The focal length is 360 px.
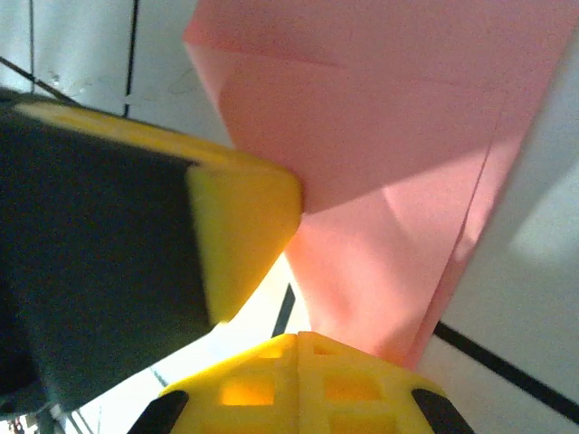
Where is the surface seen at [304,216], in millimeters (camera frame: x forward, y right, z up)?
(100, 4, 1)

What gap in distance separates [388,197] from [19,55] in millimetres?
237

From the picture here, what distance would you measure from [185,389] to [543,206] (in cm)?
7.5

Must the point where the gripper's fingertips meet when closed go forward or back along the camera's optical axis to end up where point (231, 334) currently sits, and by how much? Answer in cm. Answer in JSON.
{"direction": "forward", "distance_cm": 3.6}

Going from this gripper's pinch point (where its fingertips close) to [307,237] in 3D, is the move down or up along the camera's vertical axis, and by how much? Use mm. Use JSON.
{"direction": "up", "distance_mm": 30}

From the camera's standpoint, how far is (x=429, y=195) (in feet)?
0.259

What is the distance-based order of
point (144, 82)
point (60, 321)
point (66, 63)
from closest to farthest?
point (60, 321)
point (144, 82)
point (66, 63)

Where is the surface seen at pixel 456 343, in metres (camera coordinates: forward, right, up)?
(0.080, 0.038, -0.028)

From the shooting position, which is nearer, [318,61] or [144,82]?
[318,61]

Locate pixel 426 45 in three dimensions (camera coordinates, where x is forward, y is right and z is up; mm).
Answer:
(74, 29, 37)

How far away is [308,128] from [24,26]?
200mm

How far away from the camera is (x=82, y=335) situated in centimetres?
6.5

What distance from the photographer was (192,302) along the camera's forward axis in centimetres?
7.2

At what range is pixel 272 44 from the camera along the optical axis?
0.321 feet

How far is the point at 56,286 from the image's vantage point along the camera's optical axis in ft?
0.199

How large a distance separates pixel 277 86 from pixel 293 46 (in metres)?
0.011

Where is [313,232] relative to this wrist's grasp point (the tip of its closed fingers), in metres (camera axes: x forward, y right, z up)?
(0.006, 0.005, 0.031)

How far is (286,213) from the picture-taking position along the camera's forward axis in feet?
0.300

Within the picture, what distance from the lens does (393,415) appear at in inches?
2.23

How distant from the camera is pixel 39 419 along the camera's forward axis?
0.916 feet

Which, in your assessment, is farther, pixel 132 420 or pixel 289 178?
pixel 132 420

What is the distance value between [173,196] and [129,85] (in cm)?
10.4

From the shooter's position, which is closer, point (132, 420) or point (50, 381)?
point (50, 381)

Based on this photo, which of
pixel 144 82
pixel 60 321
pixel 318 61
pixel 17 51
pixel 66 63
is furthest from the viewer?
pixel 17 51

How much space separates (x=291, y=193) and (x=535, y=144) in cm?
5.3

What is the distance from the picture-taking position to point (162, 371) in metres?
0.164

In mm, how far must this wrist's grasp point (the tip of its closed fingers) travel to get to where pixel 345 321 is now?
15
